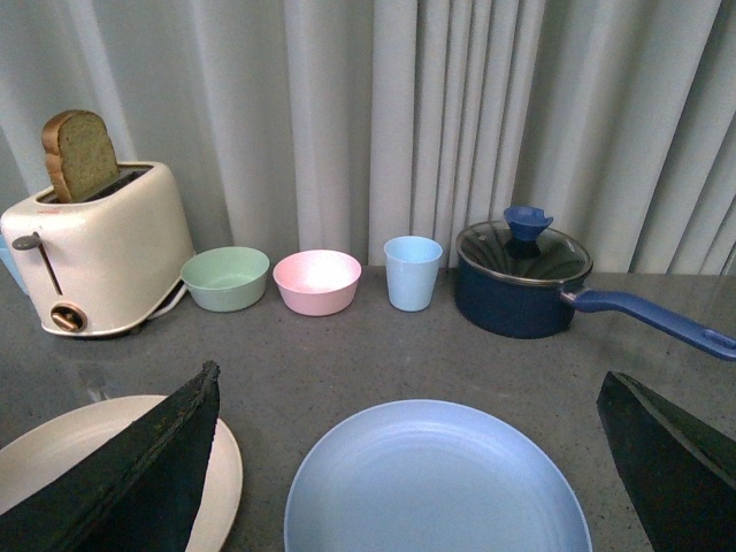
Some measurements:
<question>Does reaching the cream plate located at (52, 447) mean moving the hand left or right? Use a full sentence.</question>
<answer>The cream plate located at (52, 447) lies to the gripper's left.</answer>
<question>To line the tool tip up with the cream plate located at (52, 447), do you move up or down in the image? Use a full sentence.</question>
<answer>For the jaws to point directly at the cream plate located at (52, 447), the camera frame direction is down.</answer>
<question>Teleop check — nudging the hand 5 inches forward, would it still be short of the cream plate located at (52, 447)?</question>
<answer>yes</answer>
